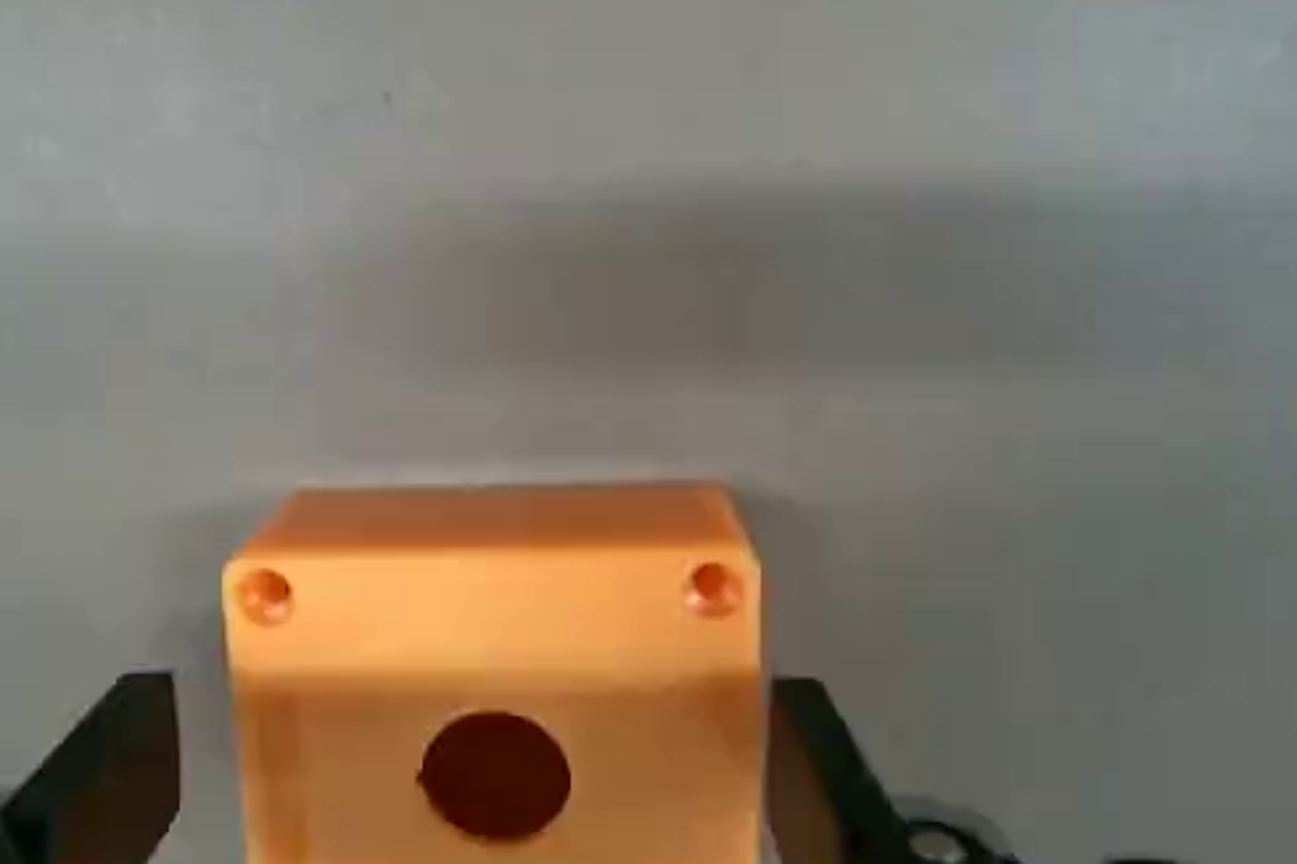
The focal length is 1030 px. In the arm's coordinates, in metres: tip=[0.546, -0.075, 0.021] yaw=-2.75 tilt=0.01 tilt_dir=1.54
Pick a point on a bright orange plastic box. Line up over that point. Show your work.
Bright orange plastic box: pixel (495, 730)
Going straight down, the gripper lands at: (478, 693)
Error right in the picture ≈ 0.003 m
Error up in the picture ≈ -0.004 m
Picture right, in the arm's axes = (cos(yaw), sin(yaw)) = (cos(-2.75), sin(-2.75)) = (-0.924, -0.382)
Picture up, in the arm's axes = (-sin(yaw), cos(yaw)) = (0.382, -0.924)
Move = error right × picture right + error up × picture up = 0.003 × (-0.924, -0.382) + (-0.004) × (0.382, -0.924) = (-0.004, 0.003) m
Goal = tip + move = (0.546, -0.075) + (-0.004, 0.003) = (0.542, -0.072) m
Length of the move = √((-0.004)² + 0.003²) = 0.005 m
Lined up before the move (within 0.02 m)? 0.005 < 0.02, so yes
